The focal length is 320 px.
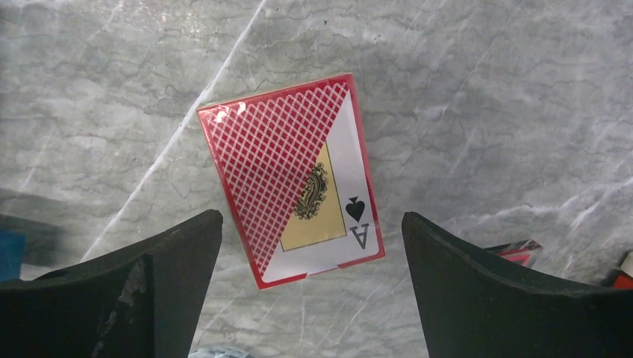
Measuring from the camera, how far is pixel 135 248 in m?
0.096

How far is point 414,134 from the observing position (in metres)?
0.165

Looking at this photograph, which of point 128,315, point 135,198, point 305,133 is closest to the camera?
point 128,315

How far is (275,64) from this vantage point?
5.73 inches

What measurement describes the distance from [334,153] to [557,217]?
150mm

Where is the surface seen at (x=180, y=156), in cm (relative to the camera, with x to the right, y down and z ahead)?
(-6.8, -1.0, 15.4)

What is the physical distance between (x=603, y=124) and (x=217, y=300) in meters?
0.236

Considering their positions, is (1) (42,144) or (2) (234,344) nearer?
(1) (42,144)

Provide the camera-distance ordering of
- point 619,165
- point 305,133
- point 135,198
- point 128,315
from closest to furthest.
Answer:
point 128,315
point 305,133
point 135,198
point 619,165

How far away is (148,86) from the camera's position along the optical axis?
142 millimetres

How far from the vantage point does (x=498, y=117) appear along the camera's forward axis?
0.168 metres

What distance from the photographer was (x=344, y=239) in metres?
0.155

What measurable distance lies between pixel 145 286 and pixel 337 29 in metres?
0.124

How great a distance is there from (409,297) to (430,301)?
9.6cm

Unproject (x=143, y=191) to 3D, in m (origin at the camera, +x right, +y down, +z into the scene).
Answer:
(-0.087, 0.007, 0.157)

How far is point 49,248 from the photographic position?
0.160m

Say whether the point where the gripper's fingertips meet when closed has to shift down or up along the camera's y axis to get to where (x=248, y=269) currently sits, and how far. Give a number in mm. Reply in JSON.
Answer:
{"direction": "down", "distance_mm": 32}

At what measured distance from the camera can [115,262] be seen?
0.277ft

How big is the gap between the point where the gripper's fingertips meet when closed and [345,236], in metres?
0.020

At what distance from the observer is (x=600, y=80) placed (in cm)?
16.8

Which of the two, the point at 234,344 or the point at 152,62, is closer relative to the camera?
the point at 152,62

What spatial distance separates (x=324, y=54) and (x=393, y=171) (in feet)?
0.223

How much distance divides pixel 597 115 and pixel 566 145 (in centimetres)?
2.2

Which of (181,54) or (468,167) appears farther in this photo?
(468,167)

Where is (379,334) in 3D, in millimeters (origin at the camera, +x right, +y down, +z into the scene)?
(36, 100, 206)

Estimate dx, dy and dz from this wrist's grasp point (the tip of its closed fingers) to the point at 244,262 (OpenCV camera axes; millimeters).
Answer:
(-37, 28, 27)

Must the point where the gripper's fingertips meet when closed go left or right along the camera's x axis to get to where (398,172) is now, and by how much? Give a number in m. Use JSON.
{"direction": "right", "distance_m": 0.046}
